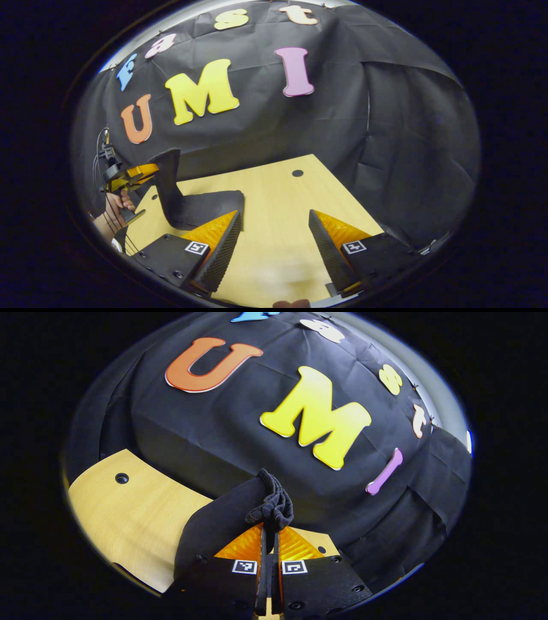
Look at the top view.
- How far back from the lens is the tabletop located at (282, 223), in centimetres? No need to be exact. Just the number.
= 40
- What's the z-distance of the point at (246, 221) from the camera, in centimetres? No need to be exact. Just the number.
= 42
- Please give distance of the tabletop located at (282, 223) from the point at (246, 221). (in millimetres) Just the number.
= 125
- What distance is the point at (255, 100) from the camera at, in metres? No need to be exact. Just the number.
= 0.58
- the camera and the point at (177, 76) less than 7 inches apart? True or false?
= false
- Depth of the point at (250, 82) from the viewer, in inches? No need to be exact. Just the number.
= 21
